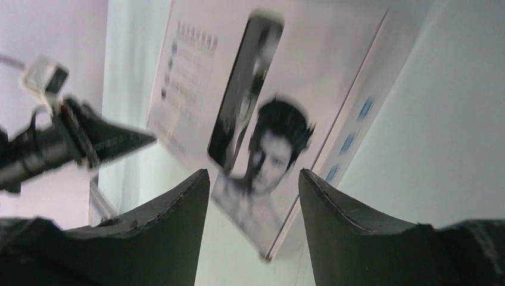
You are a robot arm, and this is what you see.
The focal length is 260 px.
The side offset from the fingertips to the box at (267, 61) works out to 1 cm right.
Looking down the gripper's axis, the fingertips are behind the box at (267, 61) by 11 cm.
